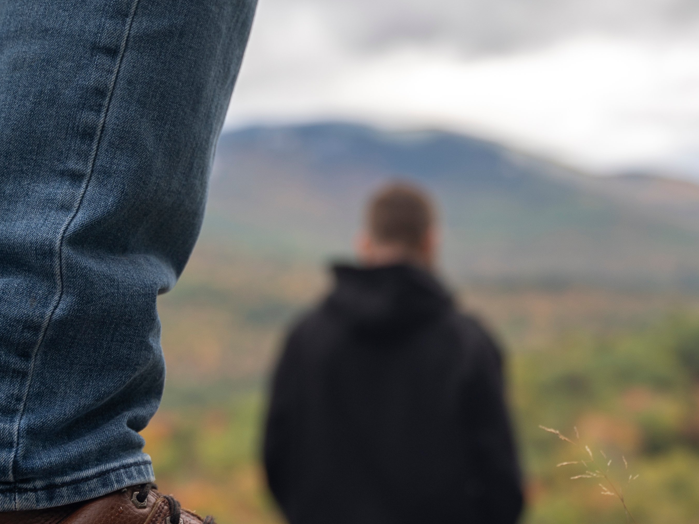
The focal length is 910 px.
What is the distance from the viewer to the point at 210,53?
49.4 inches

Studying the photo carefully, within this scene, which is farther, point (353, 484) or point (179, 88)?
point (353, 484)

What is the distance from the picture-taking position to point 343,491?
11.6 feet

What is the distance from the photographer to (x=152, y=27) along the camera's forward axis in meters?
1.20

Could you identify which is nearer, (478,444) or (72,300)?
(72,300)

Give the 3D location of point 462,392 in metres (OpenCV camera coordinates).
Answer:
(0.45, 0.52, 3.53)

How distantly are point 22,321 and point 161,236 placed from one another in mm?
213

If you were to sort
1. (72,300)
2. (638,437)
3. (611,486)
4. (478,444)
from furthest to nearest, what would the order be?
(638,437), (478,444), (611,486), (72,300)

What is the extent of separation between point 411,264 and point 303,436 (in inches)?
31.9

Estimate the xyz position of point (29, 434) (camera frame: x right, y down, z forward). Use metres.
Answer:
(-0.37, 0.21, 1.15)

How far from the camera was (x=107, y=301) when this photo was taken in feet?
3.81

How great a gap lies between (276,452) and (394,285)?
0.87m

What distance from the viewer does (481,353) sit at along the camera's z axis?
3.55m

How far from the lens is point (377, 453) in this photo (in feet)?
11.6

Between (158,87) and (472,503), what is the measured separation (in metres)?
2.63

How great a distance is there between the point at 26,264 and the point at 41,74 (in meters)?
0.23

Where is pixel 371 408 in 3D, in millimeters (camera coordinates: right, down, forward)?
(92, 577, 3576)

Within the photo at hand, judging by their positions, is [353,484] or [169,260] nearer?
[169,260]

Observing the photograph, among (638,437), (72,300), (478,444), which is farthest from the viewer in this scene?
(638,437)

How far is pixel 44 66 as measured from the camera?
3.88 feet

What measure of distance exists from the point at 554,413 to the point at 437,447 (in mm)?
33697

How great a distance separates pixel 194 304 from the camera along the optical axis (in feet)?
269

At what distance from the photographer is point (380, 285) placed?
11.9 ft
